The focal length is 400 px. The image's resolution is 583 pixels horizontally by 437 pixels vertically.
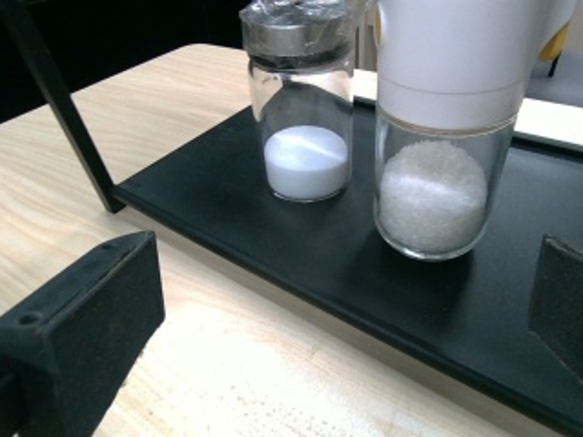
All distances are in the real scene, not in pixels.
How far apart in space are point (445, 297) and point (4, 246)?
0.887 feet

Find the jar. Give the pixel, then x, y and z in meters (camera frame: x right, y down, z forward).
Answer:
(305,117), at (0.008, -0.054, 0.212)

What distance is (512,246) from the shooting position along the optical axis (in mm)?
210

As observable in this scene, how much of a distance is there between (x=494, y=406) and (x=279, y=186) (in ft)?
0.535

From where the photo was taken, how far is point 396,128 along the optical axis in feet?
0.535

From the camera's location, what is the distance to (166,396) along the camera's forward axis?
0.577 feet

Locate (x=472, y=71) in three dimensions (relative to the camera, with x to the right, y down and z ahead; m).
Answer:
(0.063, -0.051, 0.134)

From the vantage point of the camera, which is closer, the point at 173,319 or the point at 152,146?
the point at 173,319

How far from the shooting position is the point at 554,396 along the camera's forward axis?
0.494 ft

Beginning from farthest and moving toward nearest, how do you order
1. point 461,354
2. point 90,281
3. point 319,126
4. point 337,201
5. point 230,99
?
point 230,99 → point 337,201 → point 319,126 → point 461,354 → point 90,281

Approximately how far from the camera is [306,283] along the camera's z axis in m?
0.199

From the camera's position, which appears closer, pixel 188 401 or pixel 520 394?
pixel 520 394

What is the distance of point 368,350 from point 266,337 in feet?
0.161

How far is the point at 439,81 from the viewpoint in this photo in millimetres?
139

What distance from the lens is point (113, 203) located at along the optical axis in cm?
27.5

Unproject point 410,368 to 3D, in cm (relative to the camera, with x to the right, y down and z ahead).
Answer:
(5.4, 6.7, 17.5)

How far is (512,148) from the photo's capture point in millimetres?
277

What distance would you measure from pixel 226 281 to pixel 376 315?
3.36 inches
